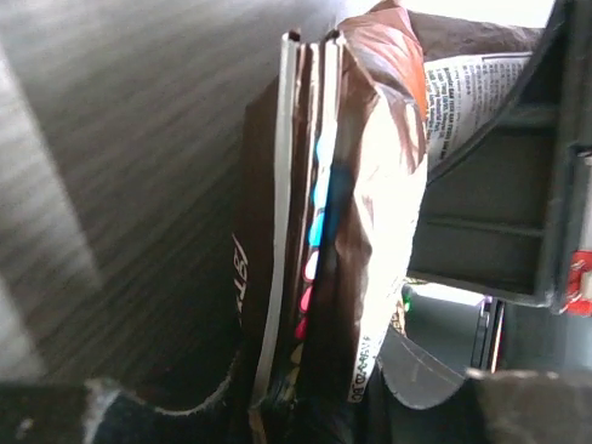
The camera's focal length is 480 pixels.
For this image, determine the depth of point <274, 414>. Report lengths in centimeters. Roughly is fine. 10
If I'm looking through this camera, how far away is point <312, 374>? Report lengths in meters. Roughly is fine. 0.09
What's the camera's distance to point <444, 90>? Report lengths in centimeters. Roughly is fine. 17
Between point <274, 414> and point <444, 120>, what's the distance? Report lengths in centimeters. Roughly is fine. 12
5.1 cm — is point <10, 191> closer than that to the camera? no
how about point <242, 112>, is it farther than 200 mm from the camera no
